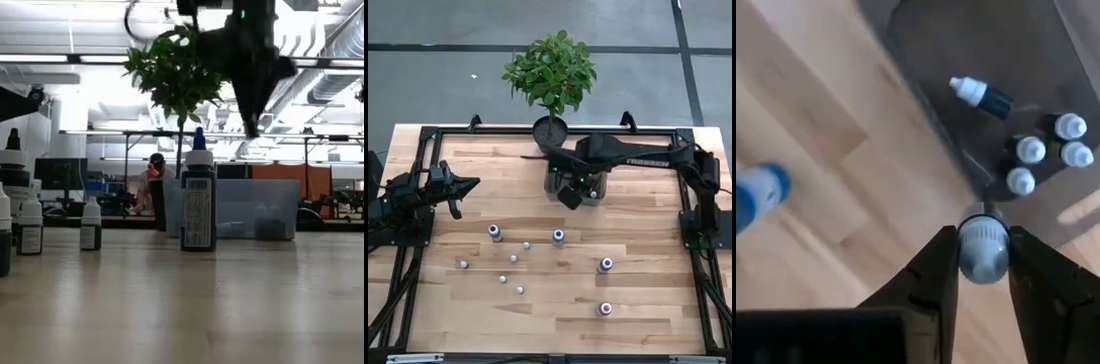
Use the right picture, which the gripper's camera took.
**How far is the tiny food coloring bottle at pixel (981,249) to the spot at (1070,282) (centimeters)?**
Close to 3.0 cm.

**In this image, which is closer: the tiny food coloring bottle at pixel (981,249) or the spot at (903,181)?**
That's the tiny food coloring bottle at pixel (981,249).

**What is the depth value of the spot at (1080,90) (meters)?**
Depth: 0.251 m.

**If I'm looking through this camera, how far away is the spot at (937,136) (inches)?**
Depth: 10.2 in.

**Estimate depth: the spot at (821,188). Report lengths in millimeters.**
Looks like 268 mm.

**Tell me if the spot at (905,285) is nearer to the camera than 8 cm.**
yes

